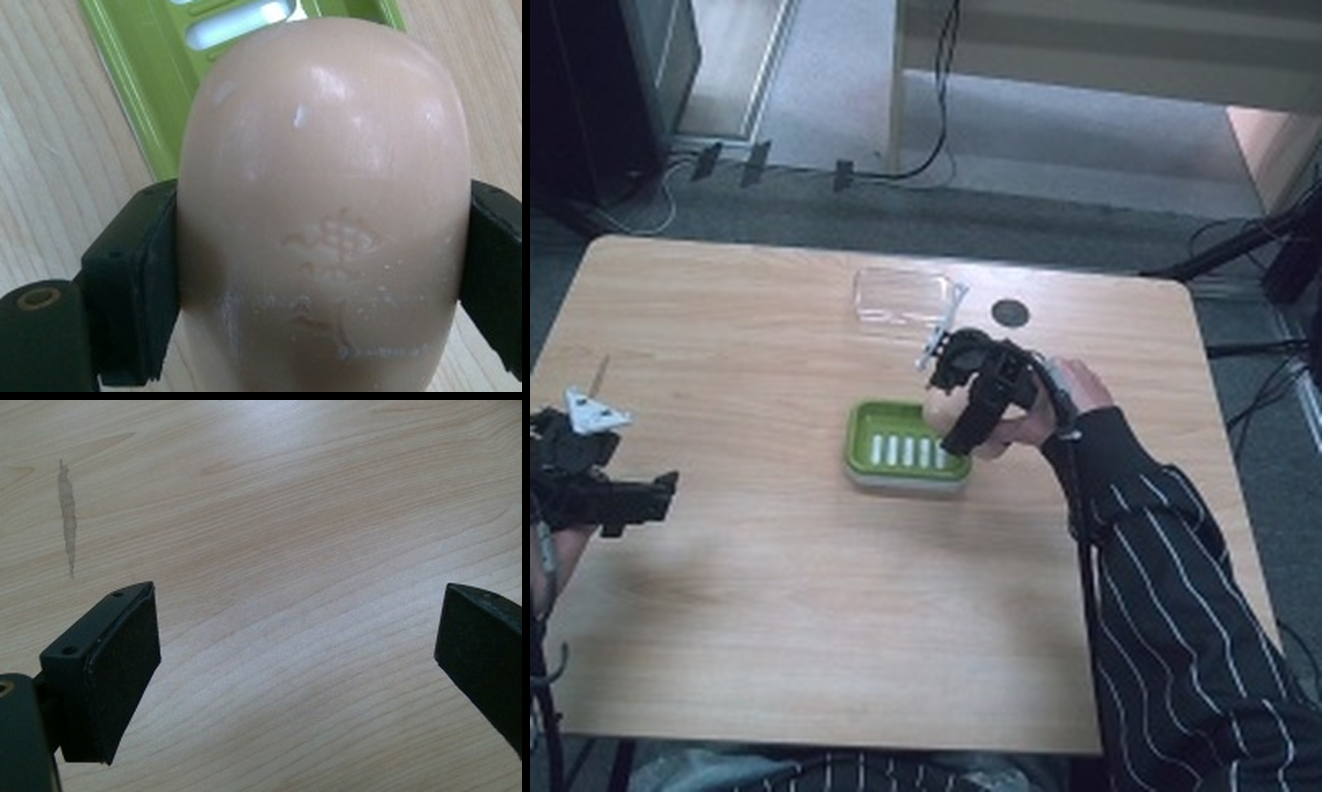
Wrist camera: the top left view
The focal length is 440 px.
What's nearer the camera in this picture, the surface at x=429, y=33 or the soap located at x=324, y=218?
The soap located at x=324, y=218.
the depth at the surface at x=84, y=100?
17.3 centimeters.
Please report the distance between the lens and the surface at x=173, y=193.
9.2 centimeters.
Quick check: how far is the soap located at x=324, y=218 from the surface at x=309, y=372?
3.0 centimeters.
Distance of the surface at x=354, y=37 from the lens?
7.6 centimeters.
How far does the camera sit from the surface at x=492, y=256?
7.8 centimeters.
